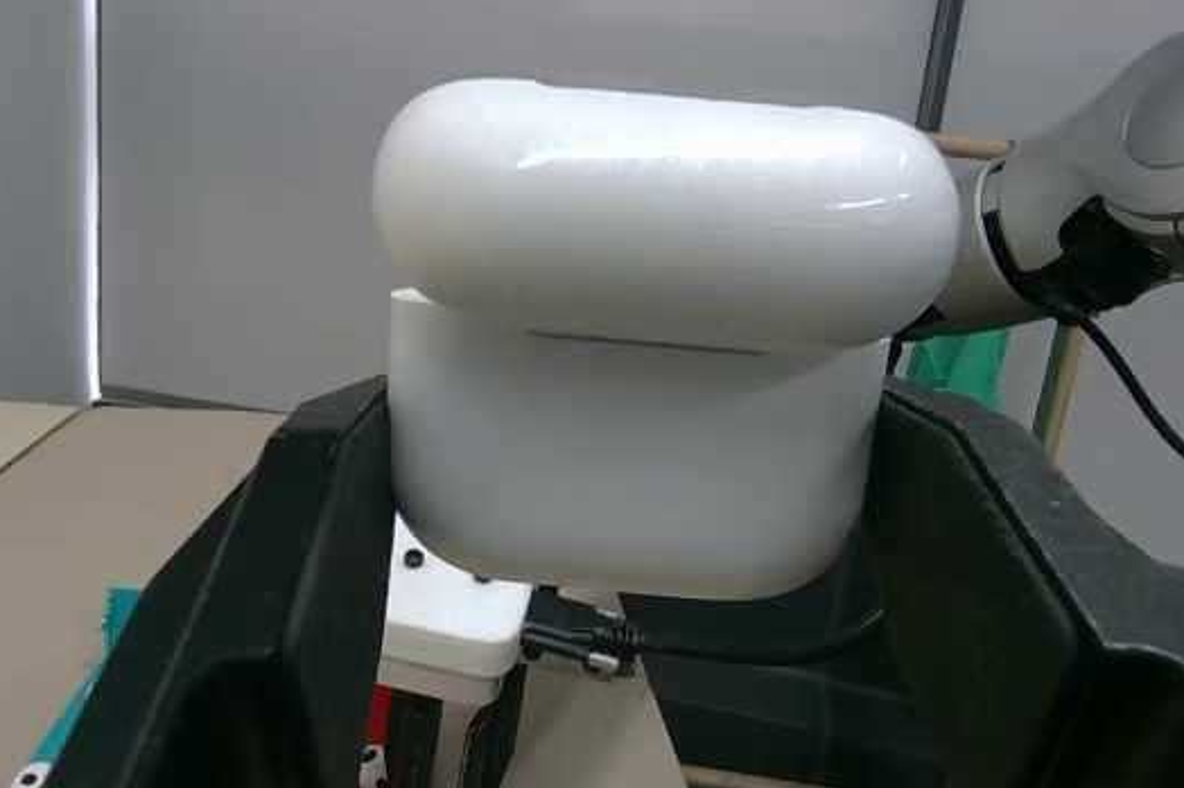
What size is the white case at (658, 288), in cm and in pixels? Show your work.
Real size ≈ 4.9 cm
Edge pixels: (631, 593), (675, 98)
Apparent size = sqrt((675 - 631)^2 + (593 - 98)^2) = 497 px
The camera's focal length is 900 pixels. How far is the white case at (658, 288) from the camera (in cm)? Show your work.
Distance from the camera = focal length * real size / apparent size = 900 * 4.9 / 497 = 8.9 cm
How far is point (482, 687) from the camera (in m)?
0.268
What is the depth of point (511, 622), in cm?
26.9
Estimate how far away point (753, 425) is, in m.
0.087
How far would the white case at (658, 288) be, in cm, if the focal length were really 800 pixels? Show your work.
Distance from the camera = focal length * real size / apparent size = 800 * 4.9 / 497 = 7.9 cm
